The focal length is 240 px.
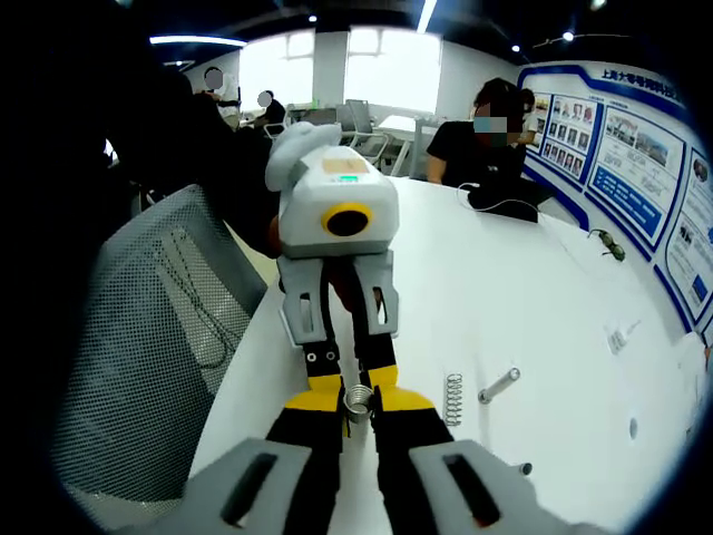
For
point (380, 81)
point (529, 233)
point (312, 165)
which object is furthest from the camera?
point (380, 81)

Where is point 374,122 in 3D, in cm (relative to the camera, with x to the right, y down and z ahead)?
(26.1, -274.8, 357.3)

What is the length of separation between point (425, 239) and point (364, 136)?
177.9 centimetres

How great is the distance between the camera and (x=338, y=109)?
3.221 meters

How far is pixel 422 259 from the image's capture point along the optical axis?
0.349m

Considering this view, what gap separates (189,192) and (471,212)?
0.545 meters

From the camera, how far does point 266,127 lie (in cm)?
287.1

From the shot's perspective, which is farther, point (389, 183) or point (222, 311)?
point (222, 311)

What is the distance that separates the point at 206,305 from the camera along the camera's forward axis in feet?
0.711

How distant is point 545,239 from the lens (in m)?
0.453

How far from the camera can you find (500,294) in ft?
0.987

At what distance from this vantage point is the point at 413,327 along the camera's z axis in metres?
0.256

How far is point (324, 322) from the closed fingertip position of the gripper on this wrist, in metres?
0.047

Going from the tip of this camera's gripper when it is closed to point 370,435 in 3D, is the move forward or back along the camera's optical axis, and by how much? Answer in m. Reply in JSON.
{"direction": "forward", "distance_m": 0.041}

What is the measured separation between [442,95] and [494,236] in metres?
4.255

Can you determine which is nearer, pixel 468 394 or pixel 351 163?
pixel 351 163

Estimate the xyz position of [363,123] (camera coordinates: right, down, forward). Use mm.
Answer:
(32, -1433, 1886)

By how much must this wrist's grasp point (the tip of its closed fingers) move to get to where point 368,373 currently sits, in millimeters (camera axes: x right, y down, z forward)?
(1, 0, 14)

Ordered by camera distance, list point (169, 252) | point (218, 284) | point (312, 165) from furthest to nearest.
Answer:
1. point (218, 284)
2. point (169, 252)
3. point (312, 165)

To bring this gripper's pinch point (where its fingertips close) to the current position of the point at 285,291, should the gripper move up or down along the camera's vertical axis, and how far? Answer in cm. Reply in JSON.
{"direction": "up", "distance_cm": 5.1}

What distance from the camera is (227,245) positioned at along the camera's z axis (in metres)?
0.236

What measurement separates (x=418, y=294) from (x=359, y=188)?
207mm

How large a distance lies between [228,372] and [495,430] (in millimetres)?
270

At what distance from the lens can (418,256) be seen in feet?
1.154

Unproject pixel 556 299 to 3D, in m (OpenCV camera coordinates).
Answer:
(0.338, 0.042, 0.299)

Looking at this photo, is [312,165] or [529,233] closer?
[312,165]
